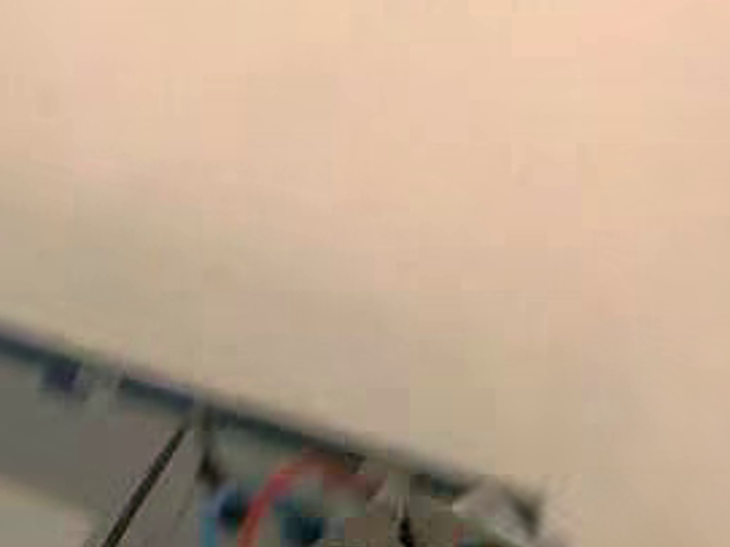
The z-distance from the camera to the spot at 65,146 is 49.5 cm.
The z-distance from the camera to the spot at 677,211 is 43.5 cm.
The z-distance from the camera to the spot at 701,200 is 43.6 cm.
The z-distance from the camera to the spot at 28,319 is 45.4 cm.
